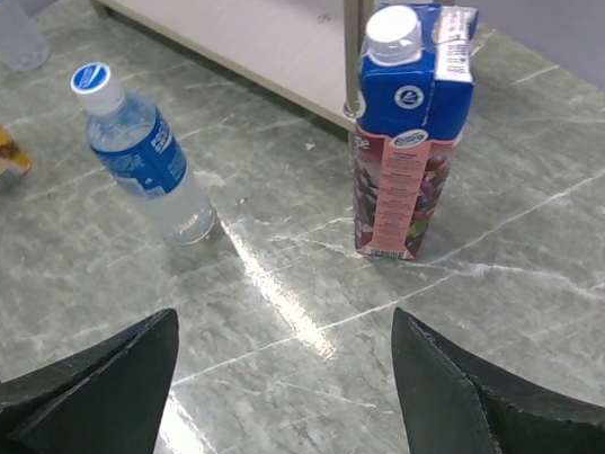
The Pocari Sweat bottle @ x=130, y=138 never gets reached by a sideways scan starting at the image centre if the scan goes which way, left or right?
right
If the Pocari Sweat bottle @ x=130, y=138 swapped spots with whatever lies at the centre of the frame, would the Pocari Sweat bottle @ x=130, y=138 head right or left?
right
